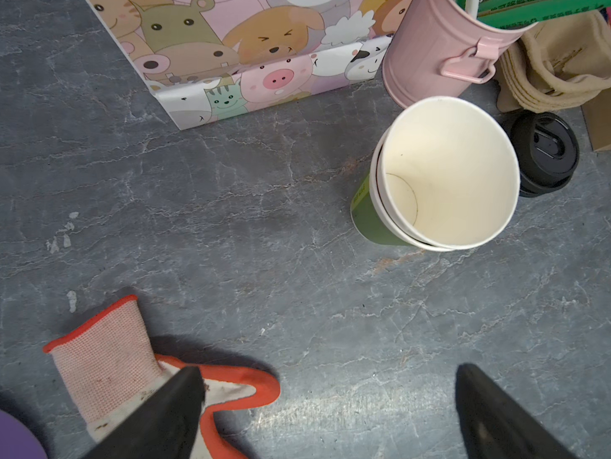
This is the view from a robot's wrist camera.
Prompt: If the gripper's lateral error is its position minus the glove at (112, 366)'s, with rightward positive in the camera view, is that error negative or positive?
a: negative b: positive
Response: b

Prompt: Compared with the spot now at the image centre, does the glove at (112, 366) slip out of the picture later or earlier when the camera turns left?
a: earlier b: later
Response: b

